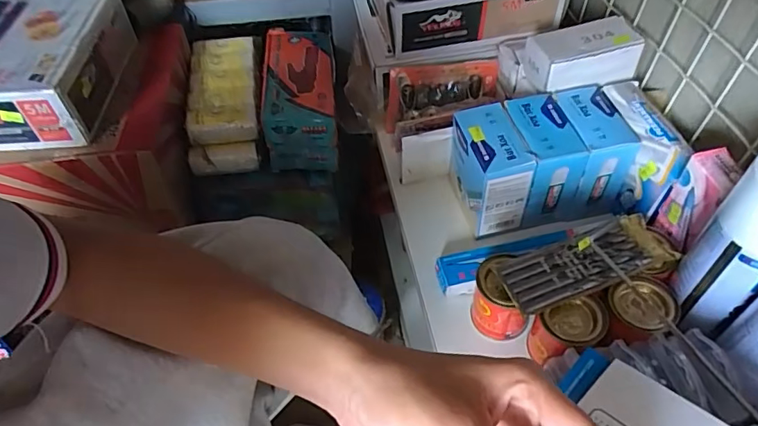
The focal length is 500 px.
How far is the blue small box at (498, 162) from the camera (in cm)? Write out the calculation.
Edge pixels: (475, 106), (516, 228)
Actual span: about 13.9 cm
Span in pixels = sqrt((516 - 475)^2 + (228 - 106)^2) = 129 px
Depth = focal length * actual span / span in pixels = 500 * 13.9 / 129 = 53.9 cm
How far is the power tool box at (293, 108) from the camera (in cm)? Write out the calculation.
Edge pixels: (294, 31), (300, 169)
Actual span: about 20.9 cm
Span in pixels = sqrt((300 - 294)^2 + (169 - 31)^2) = 138 px
Depth = focal length * actual span / span in pixels = 500 * 20.9 / 138 = 75.7 cm
